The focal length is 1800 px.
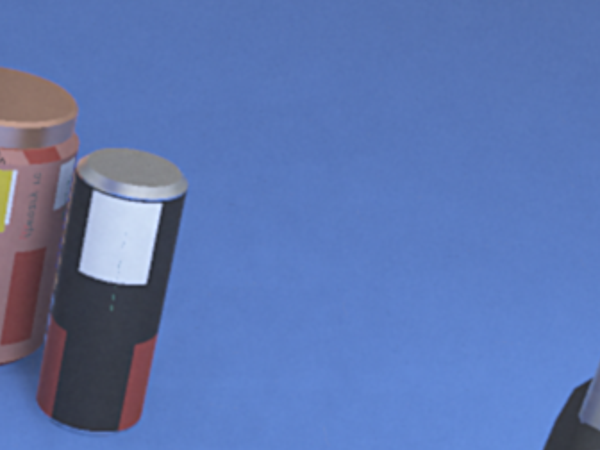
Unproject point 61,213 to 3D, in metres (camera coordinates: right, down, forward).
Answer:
(-0.120, -0.006, 0.901)

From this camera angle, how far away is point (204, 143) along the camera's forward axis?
1268 millimetres

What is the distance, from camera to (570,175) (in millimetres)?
1368

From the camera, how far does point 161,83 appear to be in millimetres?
1366

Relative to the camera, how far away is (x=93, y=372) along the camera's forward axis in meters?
0.86

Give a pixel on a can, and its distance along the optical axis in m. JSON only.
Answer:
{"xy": [109, 290], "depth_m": 0.839}

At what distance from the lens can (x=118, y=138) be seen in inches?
48.92

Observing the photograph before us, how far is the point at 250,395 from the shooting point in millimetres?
946

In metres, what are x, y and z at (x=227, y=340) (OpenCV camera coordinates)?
(-0.040, 0.064, 0.999)

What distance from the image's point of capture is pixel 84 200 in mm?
830

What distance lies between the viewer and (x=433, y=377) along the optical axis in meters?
1.01
